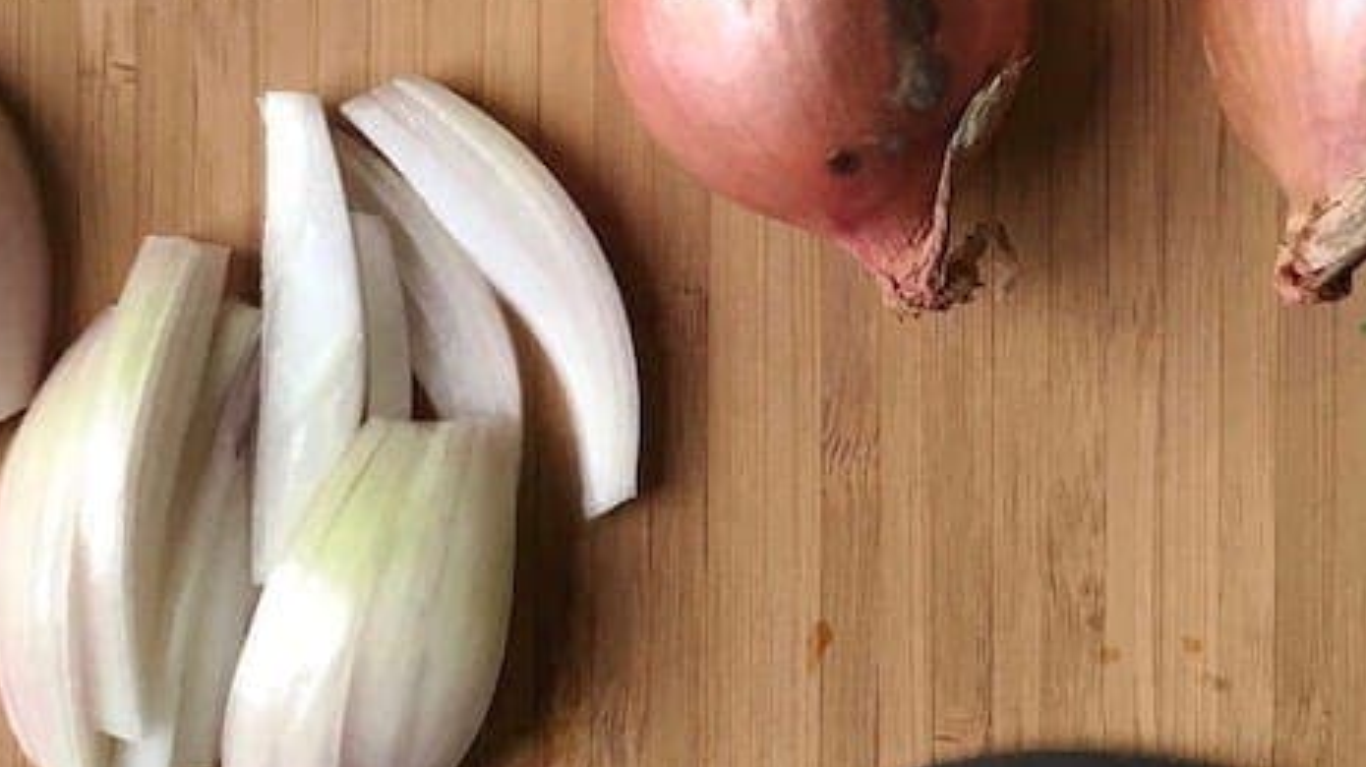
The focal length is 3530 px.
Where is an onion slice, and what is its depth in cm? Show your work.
Position in the image: (143, 470)
Edges: (107, 730), (172, 240)
Span in the image = √((172 − 107)² + (730 − 240)²) = 494 px
Actual span ≈ 6.3 cm
Distance = focal length × actual span ÷ span in the image = 3530 × 6.3 ÷ 494 = 45.0 cm
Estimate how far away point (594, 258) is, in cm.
46.0
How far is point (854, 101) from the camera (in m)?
0.43
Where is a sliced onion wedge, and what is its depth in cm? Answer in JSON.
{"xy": [205, 573], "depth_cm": 45.9}
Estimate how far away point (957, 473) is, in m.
0.47
